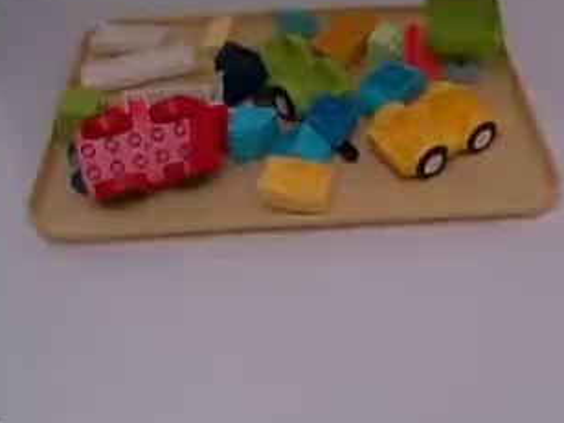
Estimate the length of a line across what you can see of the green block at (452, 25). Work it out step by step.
Actual span ~ 6.1 cm
Endpoints: (427, 25), (500, 25)
Apparent span = 500 - 427 = 73 px
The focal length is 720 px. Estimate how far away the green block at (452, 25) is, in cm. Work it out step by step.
Distance = focal length * actual span / apparent span = 720 * 6.1 / 73 = 60.2 cm
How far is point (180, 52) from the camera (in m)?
0.633
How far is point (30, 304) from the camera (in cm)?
45.7
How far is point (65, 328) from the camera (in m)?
0.444
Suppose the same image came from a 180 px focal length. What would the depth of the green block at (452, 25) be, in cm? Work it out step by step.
Distance = focal length * actual span / apparent span = 180 * 6.1 / 73 = 15.0 cm
